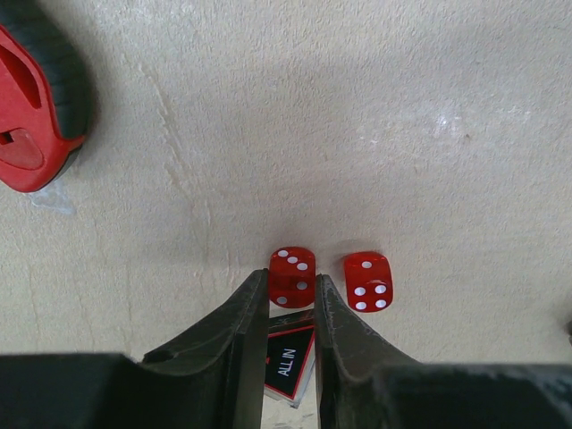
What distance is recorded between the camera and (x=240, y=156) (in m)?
0.134

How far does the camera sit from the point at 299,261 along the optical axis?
0.476 ft

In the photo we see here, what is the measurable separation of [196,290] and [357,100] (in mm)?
104

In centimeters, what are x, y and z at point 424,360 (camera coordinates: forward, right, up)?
(19.1, 7.0, -7.5)

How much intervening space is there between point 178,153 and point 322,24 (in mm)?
63

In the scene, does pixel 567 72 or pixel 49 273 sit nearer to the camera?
pixel 567 72

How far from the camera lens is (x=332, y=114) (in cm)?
12.5

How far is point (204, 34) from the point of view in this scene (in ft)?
0.373

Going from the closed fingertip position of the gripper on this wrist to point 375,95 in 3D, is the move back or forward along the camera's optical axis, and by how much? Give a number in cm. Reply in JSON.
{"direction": "back", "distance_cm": 2.7}

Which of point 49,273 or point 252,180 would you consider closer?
point 252,180

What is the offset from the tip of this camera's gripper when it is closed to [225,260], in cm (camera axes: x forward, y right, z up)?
(1.1, -2.7, 0.6)

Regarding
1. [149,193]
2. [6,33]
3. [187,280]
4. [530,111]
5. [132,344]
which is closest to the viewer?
[6,33]

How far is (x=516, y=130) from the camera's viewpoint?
0.125 meters

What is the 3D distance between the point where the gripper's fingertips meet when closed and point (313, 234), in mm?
19

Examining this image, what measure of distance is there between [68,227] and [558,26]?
18.0 centimetres

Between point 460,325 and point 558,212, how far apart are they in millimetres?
68

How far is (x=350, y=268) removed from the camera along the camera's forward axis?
5.94 inches

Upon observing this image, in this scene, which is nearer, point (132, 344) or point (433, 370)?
point (433, 370)

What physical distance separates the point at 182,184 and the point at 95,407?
11.5cm

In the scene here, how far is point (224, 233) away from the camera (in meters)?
0.152

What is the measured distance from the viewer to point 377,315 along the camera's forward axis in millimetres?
174

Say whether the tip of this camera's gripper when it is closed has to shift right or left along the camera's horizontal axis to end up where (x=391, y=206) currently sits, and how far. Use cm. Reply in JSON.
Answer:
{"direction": "right", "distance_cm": 3.7}

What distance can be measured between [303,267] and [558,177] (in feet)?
0.324

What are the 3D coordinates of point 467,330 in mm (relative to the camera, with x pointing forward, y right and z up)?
(178, 87, -55)

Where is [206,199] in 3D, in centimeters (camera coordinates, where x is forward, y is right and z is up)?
(14.4, -2.9, 0.5)

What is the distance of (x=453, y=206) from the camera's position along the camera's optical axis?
14.2 centimetres

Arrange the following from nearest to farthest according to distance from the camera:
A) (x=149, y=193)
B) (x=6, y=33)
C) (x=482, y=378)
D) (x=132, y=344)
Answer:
(x=482, y=378), (x=6, y=33), (x=149, y=193), (x=132, y=344)
